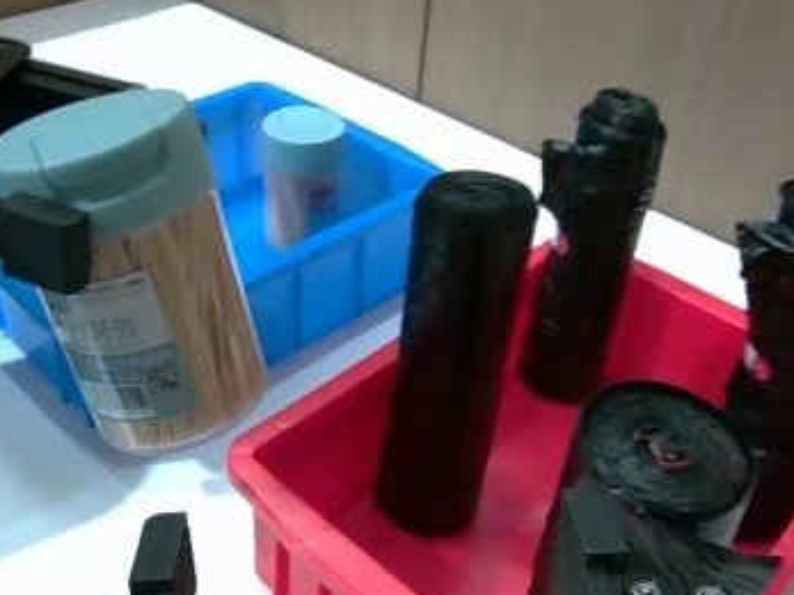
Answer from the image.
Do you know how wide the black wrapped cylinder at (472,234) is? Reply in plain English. Just about 1.6in.
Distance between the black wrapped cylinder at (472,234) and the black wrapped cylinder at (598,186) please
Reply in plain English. About 4.4in, straight-line.
